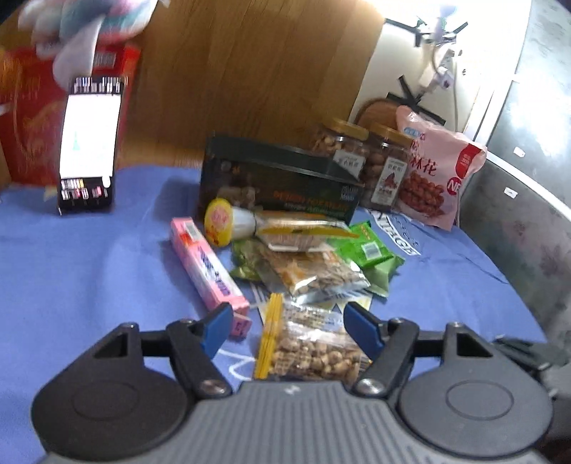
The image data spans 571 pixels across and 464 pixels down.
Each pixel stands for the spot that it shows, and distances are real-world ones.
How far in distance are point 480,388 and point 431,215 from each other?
0.587 m

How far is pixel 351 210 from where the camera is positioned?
30.9 centimetres

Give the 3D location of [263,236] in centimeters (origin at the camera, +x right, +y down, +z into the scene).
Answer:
(-2.7, -0.8, 24.9)

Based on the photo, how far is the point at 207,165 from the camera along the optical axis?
0.255 metres

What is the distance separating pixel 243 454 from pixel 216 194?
26.0 cm

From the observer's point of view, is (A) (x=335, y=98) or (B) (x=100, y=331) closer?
(B) (x=100, y=331)

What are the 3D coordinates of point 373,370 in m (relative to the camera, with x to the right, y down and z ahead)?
(0.023, 0.035, 0.066)

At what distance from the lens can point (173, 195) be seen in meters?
0.320

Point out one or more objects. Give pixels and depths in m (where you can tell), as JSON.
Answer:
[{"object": "yellow-lidded cup", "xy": [223, 222], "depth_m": 0.258}, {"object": "black-and-white box", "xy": [89, 146], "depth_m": 0.210}, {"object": "pink box", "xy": [207, 264], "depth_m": 0.211}, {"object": "dark box", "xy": [281, 178], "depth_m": 0.265}, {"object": "wooden board", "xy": [249, 71], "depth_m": 0.373}, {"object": "grey wall", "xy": [527, 213]}]

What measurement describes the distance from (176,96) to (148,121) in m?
0.062

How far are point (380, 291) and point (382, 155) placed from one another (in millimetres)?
291

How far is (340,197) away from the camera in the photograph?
0.961 feet

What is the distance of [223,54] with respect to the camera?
33.7 centimetres

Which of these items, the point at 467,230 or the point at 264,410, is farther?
the point at 467,230

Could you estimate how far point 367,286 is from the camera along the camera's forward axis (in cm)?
27.7

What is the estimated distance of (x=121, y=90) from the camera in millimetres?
212

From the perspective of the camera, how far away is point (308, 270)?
0.809ft

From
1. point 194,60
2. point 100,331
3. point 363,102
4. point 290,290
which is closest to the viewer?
point 100,331
